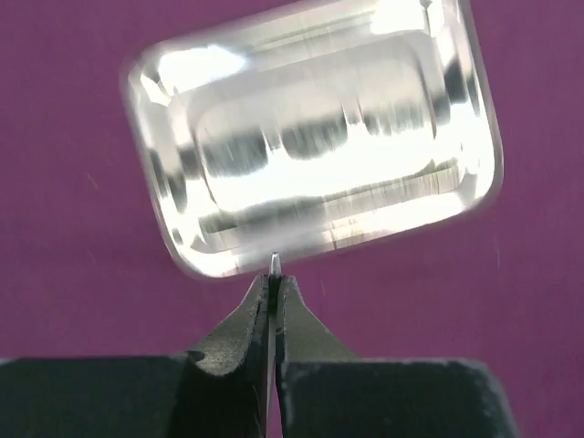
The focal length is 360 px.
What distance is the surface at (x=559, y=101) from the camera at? 0.260 meters
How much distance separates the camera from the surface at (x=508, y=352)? 0.271 meters
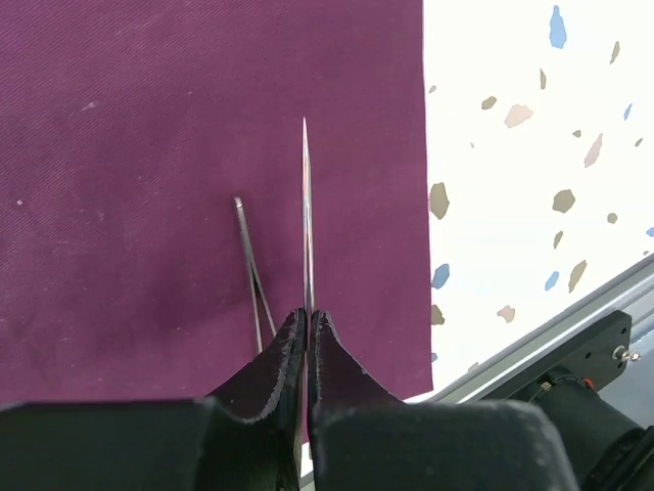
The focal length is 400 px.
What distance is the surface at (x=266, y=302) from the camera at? 0.181 meters
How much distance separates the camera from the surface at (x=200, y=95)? 0.141 meters
